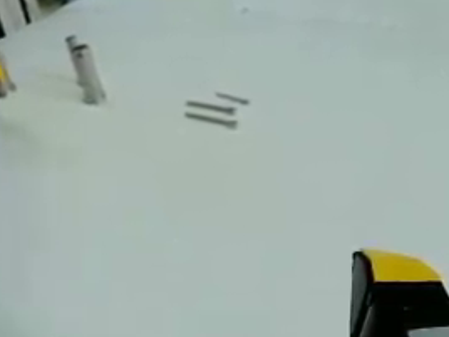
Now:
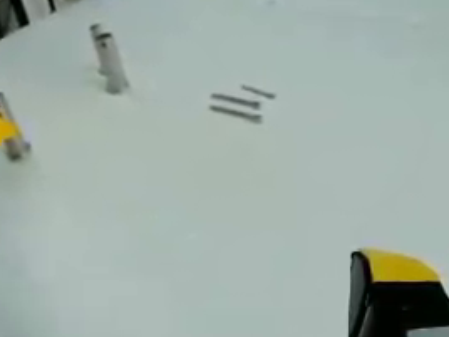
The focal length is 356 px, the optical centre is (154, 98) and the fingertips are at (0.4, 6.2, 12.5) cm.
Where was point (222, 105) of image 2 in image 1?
[196, 112]
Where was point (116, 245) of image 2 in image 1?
[100, 249]
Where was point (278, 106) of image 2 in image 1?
[254, 111]
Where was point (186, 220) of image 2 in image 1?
[168, 224]
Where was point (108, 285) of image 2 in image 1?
[94, 288]
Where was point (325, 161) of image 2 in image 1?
[301, 164]
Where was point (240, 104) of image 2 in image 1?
[215, 111]
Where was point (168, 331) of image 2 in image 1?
[156, 331]
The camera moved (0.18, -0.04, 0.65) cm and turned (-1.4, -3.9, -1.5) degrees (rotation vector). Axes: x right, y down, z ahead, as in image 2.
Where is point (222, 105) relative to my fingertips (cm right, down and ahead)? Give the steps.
Same point in image 1: (196, 112)
Lens distortion: small
Without the rotation = (196, 112) rotated by (1.4, 3.9, 1.5) degrees = (220, 105)
Shift in x = 220 − 222 = -2 px, too small to triangulate
Estimated depth ≈ 32.8 cm
Right of the camera = (x − centre x) × depth ÷ focal length = (222 − 154) × 32.8 ÷ 356 = 6.3 cm
Down from the camera = (y − centre y) × depth ÷ focal length = (105 − 98) × 32.8 ÷ 356 = 0.6 cm
Offset = (right, down, depth) − fingertips = (6.3, 0.6, 32.8) − (0.4, 6.2, 12.5) = (5.9, -5.6, 20.3) cm
Between the fingers? no
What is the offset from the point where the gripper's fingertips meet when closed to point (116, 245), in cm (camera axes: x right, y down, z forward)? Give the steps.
Same point in image 1: (100, 249)
Lens distortion: too large to triangulate
Estimated depth ≈ 21.5 cm
Right of the camera ≈ -2.5 cm
Down from the camera ≈ 9.5 cm
Offset = (right, down, depth) − fingertips = (-2.5, 9.5, 21.5) − (0.4, 6.2, 12.5) = (-2.9, 3.3, 9.0) cm
Between the fingers? no
